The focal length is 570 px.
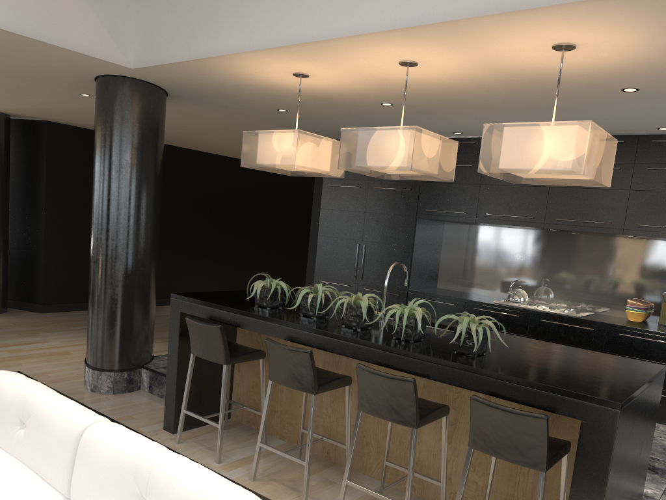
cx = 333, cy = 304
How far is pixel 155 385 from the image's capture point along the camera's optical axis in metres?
5.21

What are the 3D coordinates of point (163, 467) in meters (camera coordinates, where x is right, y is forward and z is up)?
(-0.61, 2.05, -0.58)

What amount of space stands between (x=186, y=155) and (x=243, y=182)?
1.40m

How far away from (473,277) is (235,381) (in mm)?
3385

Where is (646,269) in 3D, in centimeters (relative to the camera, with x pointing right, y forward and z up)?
(312, 571, 35)

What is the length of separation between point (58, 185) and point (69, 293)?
1609 mm

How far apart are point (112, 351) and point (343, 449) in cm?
235

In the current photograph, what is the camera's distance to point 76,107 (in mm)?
6614

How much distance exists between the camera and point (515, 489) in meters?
3.33

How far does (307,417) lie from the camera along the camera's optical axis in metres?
4.29

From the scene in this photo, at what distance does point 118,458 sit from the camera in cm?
217

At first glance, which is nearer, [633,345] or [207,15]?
[207,15]

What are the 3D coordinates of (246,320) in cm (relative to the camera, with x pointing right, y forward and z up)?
(-57, 381, -10)

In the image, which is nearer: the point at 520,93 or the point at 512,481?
the point at 512,481

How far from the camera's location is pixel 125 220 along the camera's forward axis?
496 centimetres

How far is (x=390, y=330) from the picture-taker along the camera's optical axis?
143 inches

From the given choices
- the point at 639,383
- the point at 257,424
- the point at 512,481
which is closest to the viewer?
the point at 639,383

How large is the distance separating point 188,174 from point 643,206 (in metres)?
7.34

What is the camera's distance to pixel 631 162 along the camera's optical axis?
16.8ft

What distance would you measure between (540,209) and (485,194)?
60 centimetres

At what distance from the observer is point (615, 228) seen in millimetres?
5234

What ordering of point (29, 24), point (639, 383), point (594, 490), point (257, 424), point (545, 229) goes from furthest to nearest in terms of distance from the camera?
point (545, 229)
point (257, 424)
point (29, 24)
point (639, 383)
point (594, 490)

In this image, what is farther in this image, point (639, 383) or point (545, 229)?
point (545, 229)
